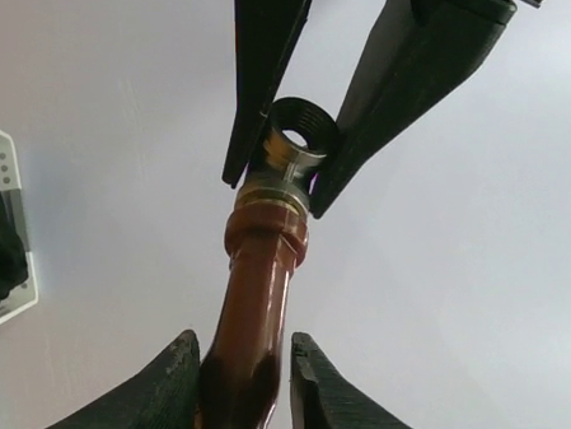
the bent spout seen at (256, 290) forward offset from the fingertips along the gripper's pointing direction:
1.6 cm.
